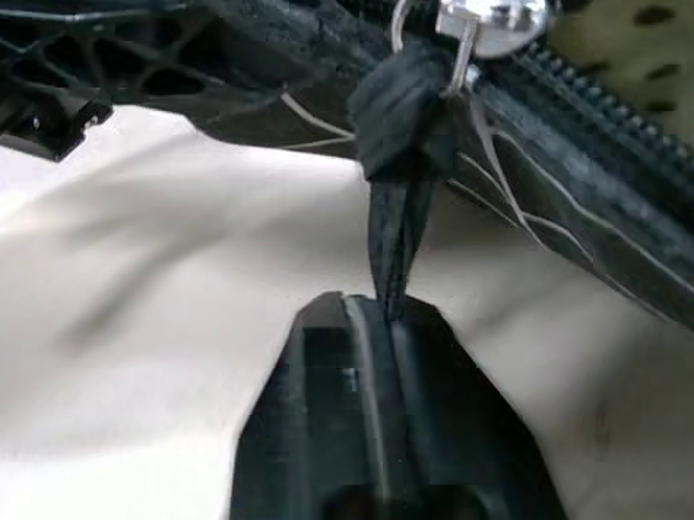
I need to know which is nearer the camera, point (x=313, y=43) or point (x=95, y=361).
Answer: Point (x=313, y=43) is the nearer one.
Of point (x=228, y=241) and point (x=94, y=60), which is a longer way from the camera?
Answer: Point (x=228, y=241), it's more distant.
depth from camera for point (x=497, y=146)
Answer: Maybe 70 millimeters.
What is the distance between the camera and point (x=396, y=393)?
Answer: Point (x=396, y=393) sits about 64 millimeters away.
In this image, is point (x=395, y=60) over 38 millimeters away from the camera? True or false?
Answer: True.
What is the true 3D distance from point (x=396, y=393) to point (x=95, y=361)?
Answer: I get 106 millimeters.
